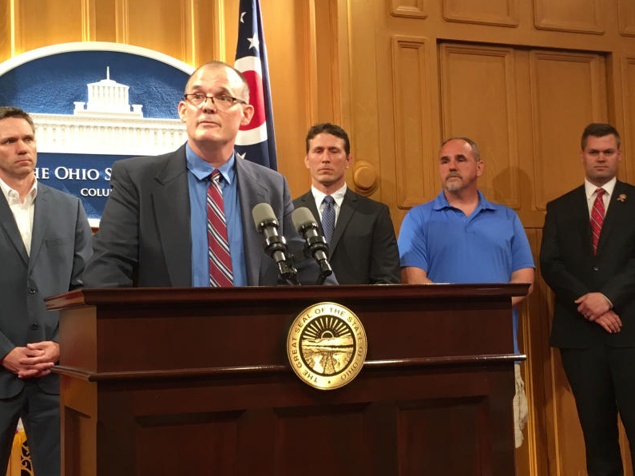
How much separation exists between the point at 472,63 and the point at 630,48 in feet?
3.29

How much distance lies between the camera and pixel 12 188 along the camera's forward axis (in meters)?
3.39

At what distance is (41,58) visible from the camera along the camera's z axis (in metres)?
4.05

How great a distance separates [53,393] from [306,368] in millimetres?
1638

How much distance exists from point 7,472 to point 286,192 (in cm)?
221

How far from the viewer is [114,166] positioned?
7.53ft

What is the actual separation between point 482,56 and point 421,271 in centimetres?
151

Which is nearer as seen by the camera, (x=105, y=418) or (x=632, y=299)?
(x=105, y=418)

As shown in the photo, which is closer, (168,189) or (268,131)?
(168,189)

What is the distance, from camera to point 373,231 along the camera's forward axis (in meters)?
3.65

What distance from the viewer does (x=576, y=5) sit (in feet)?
16.1

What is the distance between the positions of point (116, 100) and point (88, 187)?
45cm

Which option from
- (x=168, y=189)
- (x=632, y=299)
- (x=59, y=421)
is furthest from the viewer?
(x=632, y=299)

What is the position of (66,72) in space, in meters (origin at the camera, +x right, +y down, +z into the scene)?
(-1.21, -0.80, 4.07)

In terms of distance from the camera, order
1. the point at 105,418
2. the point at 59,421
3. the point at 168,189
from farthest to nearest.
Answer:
the point at 59,421 > the point at 168,189 > the point at 105,418

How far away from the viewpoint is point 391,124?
451cm

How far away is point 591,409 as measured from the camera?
403 cm

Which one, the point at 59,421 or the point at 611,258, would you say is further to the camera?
the point at 611,258

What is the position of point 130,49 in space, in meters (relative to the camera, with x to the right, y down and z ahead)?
(-0.93, -0.94, 4.18)

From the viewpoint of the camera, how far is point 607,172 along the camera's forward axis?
424 cm

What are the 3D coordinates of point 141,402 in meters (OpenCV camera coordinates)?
(-0.36, 0.34, 1.74)

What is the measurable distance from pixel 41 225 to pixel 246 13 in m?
1.57

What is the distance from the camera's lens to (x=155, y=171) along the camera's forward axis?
2.31 m
